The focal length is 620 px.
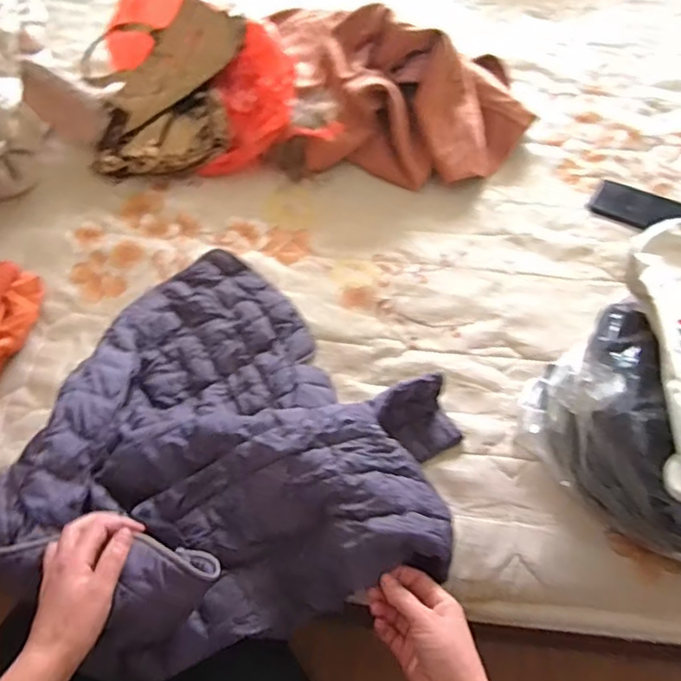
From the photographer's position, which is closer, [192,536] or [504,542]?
[192,536]

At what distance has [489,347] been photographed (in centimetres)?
85.5

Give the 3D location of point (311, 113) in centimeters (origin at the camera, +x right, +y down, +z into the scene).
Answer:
(-5.0, -35.9, 101.5)

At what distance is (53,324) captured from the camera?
0.851m

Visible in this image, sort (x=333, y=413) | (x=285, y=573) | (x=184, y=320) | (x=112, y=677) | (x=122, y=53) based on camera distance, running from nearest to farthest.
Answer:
(x=112, y=677)
(x=285, y=573)
(x=333, y=413)
(x=184, y=320)
(x=122, y=53)

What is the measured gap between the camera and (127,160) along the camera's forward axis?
39.60 inches

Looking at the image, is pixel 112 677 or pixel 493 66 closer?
pixel 112 677

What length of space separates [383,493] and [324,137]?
0.620 m

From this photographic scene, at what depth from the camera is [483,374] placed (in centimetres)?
81.2

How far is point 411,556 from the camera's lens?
590 millimetres

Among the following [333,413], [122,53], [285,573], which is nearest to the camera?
[285,573]

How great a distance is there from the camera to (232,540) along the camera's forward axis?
23.30 inches

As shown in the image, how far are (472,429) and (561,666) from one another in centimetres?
55.9

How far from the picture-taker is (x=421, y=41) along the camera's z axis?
104.0 centimetres

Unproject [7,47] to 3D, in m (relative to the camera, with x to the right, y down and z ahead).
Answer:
(-0.500, -0.437, 0.937)

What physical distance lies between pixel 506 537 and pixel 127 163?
79.3 cm

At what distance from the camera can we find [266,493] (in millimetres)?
595

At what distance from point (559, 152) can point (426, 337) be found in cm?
48.0

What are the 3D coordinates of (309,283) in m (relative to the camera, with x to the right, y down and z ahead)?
(-0.047, -0.080, 0.904)

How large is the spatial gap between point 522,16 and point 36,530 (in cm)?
134.3

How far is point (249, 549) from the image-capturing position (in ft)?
1.912

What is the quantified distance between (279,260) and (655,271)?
0.496 metres
